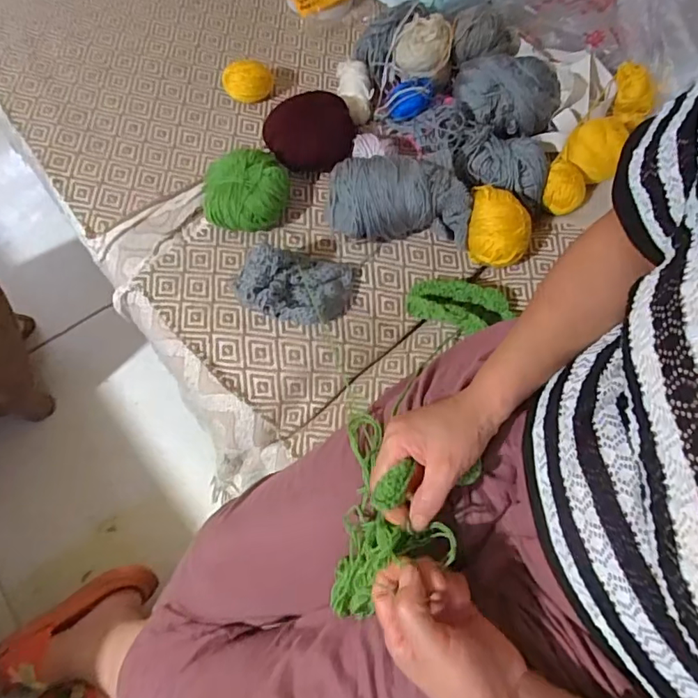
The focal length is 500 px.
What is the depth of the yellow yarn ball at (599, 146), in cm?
62.8
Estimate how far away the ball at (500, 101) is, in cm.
63.9
